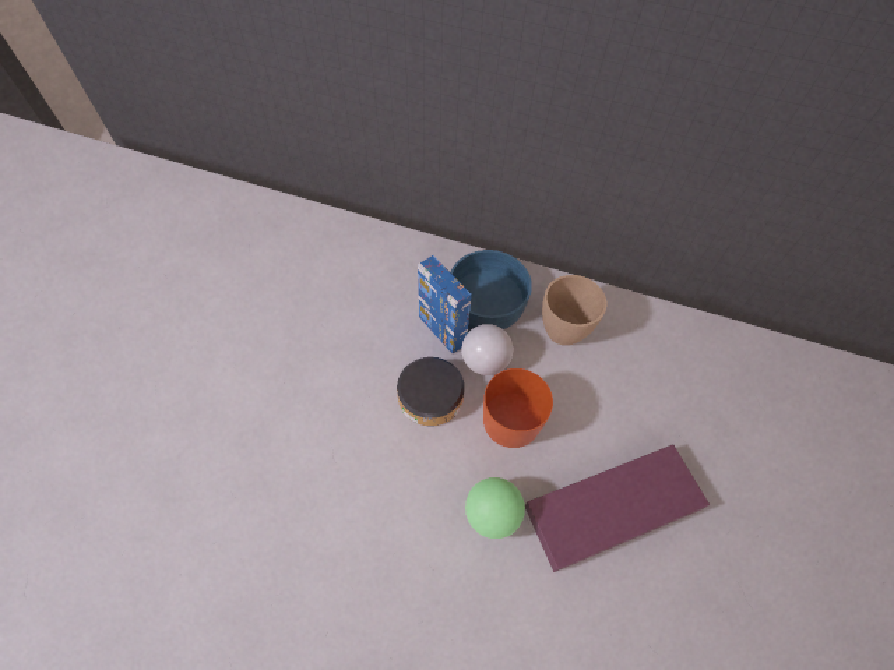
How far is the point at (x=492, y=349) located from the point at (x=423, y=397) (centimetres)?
10.3
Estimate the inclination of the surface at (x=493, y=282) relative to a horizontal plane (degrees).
0
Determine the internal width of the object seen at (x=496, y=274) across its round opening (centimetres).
10.8
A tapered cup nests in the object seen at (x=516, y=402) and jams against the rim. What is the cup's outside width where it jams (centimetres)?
7.9
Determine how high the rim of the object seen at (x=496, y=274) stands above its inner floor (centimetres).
4.0
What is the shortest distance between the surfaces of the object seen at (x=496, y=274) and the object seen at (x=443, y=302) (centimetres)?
1.4
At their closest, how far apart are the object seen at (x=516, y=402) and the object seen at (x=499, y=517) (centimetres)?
4.9
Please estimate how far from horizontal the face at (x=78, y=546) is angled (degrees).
0
